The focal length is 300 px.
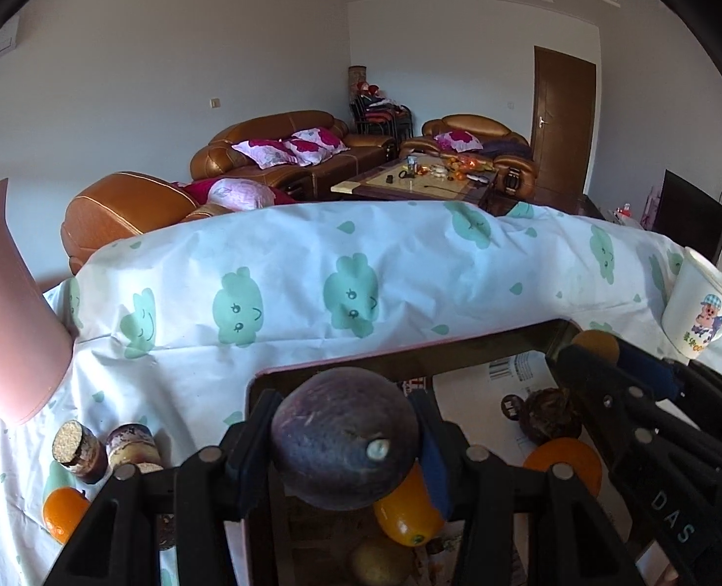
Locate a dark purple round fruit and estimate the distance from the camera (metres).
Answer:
(345, 439), 0.074 metres

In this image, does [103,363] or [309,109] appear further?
[309,109]

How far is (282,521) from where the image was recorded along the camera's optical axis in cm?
11.1

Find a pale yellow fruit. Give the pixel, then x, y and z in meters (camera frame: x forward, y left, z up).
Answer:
(382,562), at (0.082, -0.011, -0.105)

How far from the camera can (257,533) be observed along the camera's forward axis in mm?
84

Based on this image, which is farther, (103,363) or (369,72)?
(369,72)

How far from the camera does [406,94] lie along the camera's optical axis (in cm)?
361.4

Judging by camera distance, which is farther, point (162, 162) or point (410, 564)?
point (162, 162)

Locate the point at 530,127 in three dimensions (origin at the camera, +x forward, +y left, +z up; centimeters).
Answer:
(317.5, -232.9, 230.7)

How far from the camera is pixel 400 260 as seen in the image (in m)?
0.24

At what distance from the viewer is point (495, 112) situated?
128.99 inches

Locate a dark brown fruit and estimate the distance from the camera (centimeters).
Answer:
(552, 414), 13.4 centimeters

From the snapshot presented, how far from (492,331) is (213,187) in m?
1.33

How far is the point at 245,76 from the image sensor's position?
2248 mm

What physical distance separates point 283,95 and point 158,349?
3485 mm

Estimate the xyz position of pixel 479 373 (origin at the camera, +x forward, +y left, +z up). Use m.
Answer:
(0.180, -0.077, -0.050)

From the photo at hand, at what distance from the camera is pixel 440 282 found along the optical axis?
0.24 m

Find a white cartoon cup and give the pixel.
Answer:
[699, 304]

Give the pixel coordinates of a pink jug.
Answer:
(3, 304)

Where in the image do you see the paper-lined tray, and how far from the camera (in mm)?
(402, 350), 147 mm

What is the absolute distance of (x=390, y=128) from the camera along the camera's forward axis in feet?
11.48

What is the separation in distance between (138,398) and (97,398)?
0.05 metres

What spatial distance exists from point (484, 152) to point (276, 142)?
2.25 m
